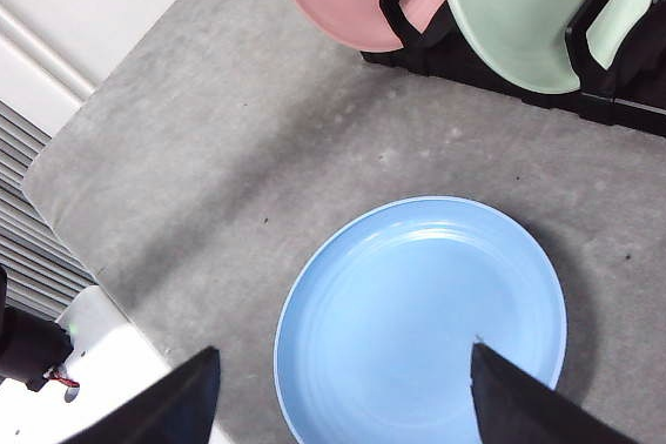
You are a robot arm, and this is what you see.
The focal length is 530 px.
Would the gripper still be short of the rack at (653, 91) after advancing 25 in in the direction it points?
no
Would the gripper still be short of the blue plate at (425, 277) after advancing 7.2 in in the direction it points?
yes
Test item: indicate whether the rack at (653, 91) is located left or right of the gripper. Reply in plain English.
In this image, the rack at (653, 91) sits on the gripper's right.
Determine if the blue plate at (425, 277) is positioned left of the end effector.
no
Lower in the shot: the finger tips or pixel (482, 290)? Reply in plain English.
The finger tips are lower in the shot.
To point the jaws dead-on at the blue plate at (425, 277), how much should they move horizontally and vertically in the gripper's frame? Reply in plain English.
The sideways and vertical offset from the gripper's axis to the blue plate at (425, 277) is 2.3 in right and 3.6 in down.
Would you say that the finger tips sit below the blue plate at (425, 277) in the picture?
Yes.
